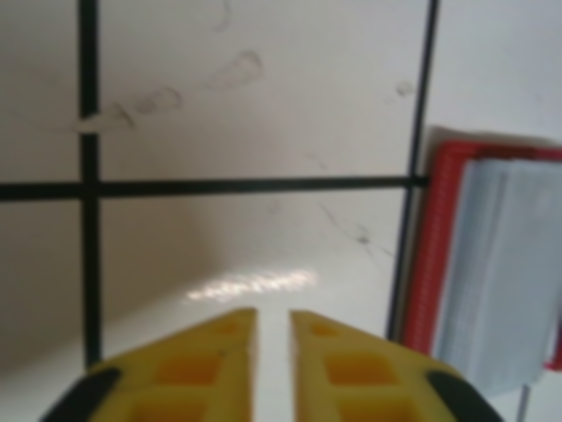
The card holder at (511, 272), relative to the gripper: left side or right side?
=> right
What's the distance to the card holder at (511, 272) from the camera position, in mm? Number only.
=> 147
